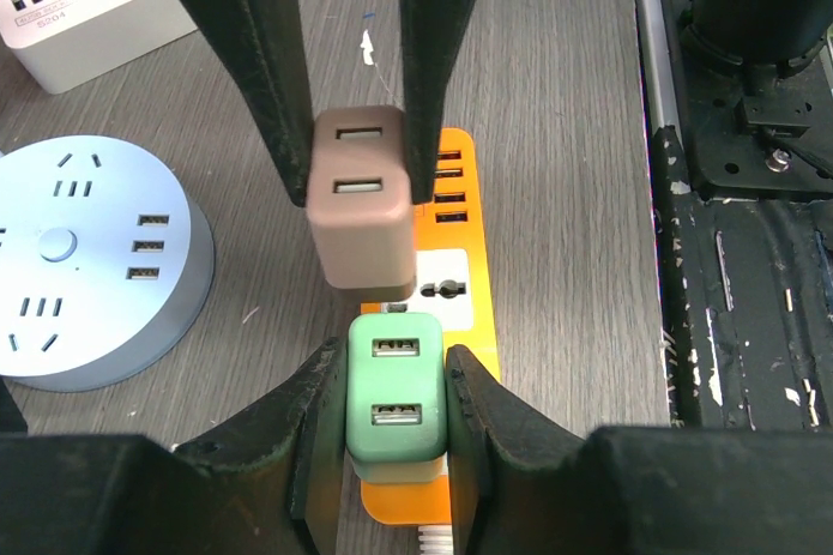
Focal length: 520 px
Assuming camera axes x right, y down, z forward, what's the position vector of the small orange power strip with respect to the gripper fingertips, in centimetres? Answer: (0.2, 4.6, 0.6)
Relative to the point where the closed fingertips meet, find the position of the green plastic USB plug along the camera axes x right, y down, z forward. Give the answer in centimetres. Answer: (0.0, -0.5, -1.2)
